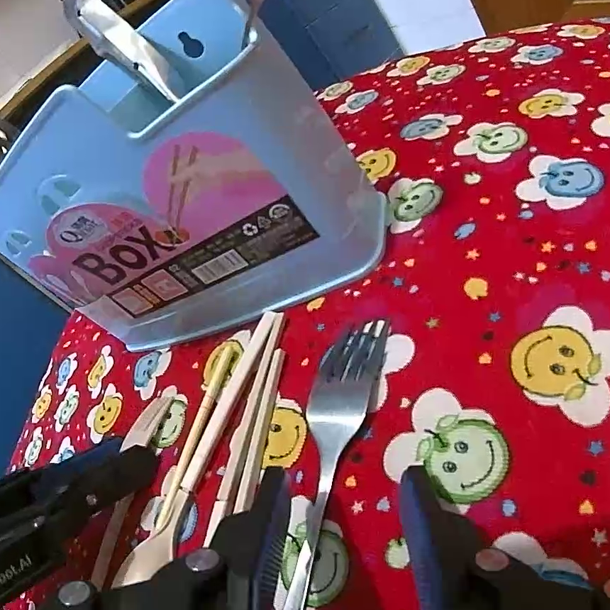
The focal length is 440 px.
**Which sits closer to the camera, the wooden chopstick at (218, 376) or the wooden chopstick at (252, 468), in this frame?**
Checking the wooden chopstick at (218, 376) against the wooden chopstick at (252, 468), the one with less depth is the wooden chopstick at (252, 468).

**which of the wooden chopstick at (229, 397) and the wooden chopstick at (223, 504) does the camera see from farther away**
Checking the wooden chopstick at (229, 397) against the wooden chopstick at (223, 504), the farther from the camera turns out to be the wooden chopstick at (229, 397).

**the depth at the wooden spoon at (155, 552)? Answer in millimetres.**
By my estimate, the wooden spoon at (155, 552) is 156mm from the camera.

